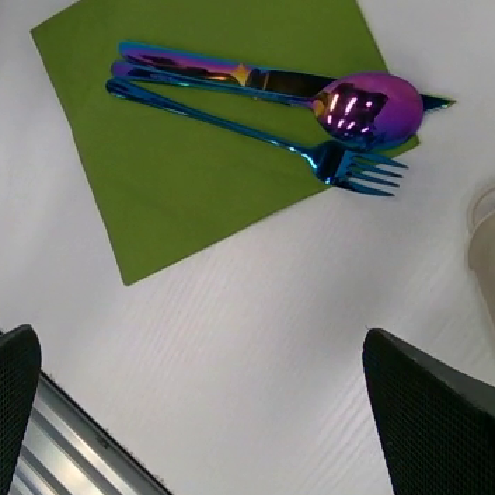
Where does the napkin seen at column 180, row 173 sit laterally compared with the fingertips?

I'd say 1.6cm to the left.

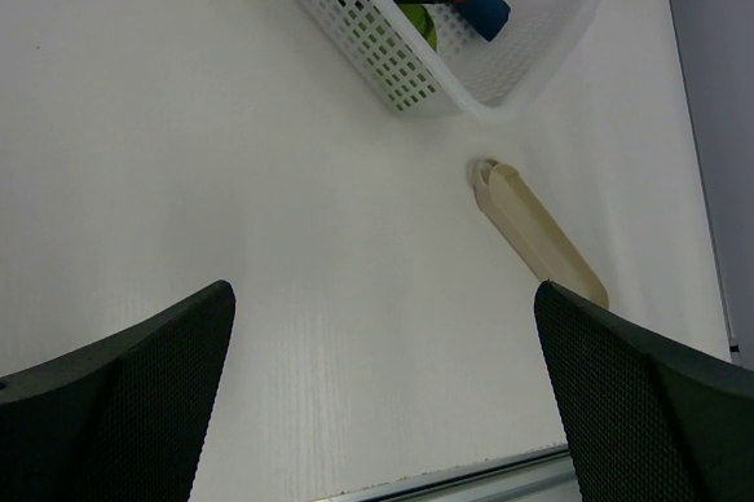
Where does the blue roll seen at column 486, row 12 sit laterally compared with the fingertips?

I'd say 9.3cm to the right.

